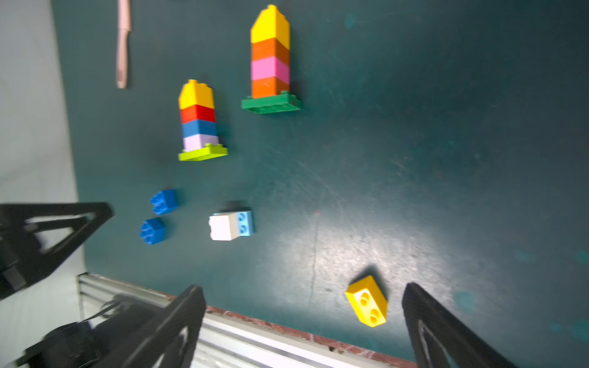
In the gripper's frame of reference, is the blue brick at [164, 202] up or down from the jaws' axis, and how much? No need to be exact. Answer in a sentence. The up/down offset of the blue brick at [164, 202] from the tool axis, in the gripper's frame, is 10 cm down.
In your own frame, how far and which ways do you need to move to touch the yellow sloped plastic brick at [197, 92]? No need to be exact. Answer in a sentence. Move 14 cm left, 6 cm up and 25 cm forward.
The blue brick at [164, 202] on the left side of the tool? Yes
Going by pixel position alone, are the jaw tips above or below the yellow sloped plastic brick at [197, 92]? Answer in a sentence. In the picture, the jaw tips are below the yellow sloped plastic brick at [197, 92].
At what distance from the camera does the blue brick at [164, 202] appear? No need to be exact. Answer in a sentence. I'd say 35 cm.
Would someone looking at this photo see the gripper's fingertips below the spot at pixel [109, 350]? No.
